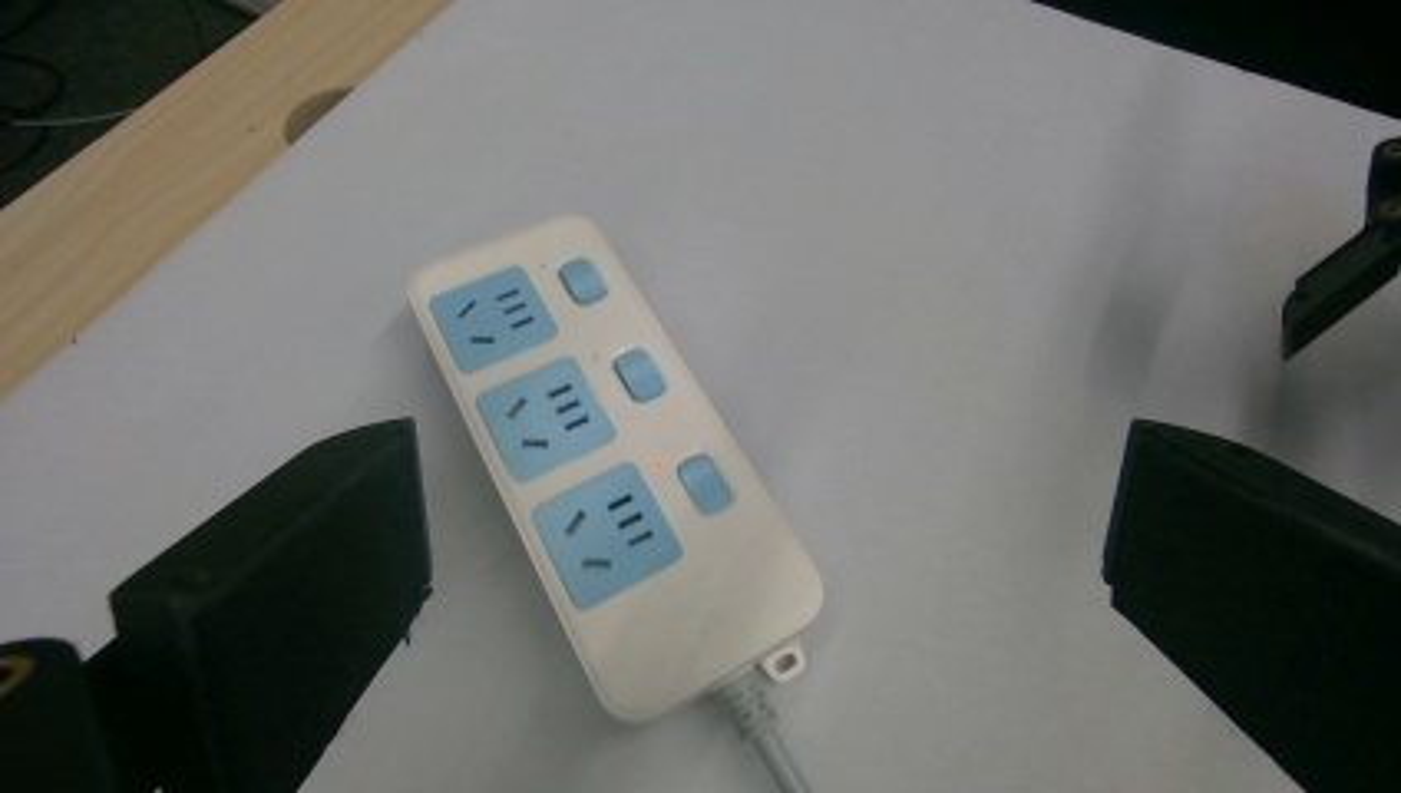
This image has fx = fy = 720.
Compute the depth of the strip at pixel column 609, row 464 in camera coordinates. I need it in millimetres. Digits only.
218
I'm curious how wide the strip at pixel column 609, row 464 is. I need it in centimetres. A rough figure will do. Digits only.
7
